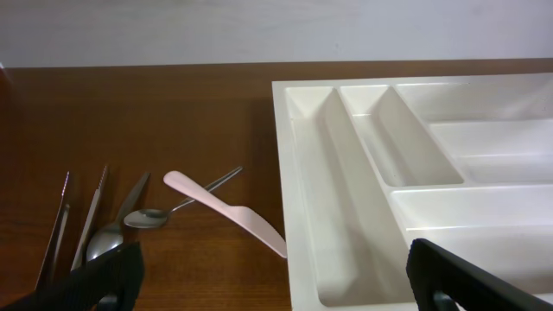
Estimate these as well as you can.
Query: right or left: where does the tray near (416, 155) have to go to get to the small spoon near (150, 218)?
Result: left
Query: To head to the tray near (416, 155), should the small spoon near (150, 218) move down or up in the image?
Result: up
